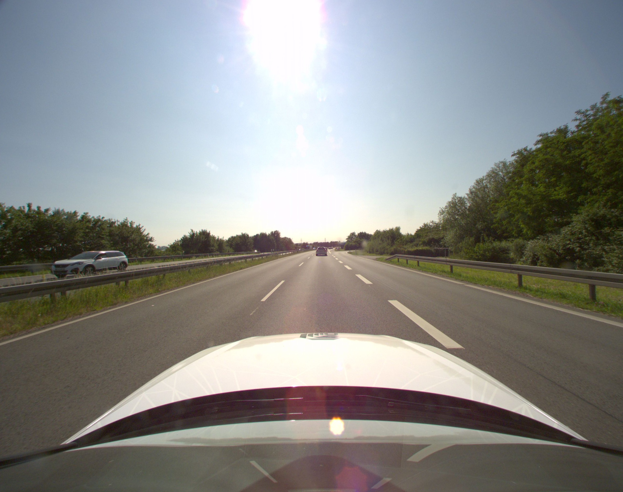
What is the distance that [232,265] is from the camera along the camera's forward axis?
56.5 ft

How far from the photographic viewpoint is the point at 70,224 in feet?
74.6

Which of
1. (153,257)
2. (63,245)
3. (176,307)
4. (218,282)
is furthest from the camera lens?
(153,257)

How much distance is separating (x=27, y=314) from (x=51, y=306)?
1.43 feet

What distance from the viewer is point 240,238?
259ft

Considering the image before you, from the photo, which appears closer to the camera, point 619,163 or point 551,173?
point 619,163

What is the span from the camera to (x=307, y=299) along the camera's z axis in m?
6.69

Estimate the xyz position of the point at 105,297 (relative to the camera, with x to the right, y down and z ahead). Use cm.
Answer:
(-627, 155, 694)

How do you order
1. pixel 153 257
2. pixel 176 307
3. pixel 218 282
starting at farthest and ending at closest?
pixel 153 257, pixel 218 282, pixel 176 307

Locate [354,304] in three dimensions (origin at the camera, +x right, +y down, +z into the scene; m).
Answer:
(1.00, 1.54, 6.09)

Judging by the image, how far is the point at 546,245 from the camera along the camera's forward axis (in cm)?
1493

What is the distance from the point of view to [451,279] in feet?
33.8

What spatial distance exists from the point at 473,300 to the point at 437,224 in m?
64.5

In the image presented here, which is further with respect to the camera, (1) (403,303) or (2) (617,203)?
(2) (617,203)

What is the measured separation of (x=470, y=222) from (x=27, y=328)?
36.3 m

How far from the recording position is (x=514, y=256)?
61.9 ft

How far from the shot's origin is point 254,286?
9083mm

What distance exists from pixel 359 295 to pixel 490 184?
3487 cm

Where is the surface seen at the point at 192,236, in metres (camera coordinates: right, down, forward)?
(-24.21, -1.47, 45.81)

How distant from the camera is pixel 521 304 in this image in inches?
228

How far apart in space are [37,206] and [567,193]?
43.6 m

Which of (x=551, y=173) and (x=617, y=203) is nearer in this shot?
(x=617, y=203)

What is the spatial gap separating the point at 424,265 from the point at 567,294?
9623 mm
